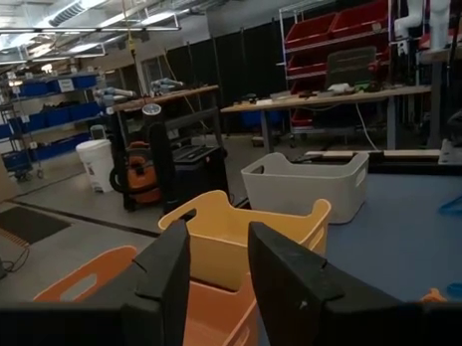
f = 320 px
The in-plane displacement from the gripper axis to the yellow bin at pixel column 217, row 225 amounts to 3 cm to the right and 19 cm down.
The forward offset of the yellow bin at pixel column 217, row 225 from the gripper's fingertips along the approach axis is 37 cm.
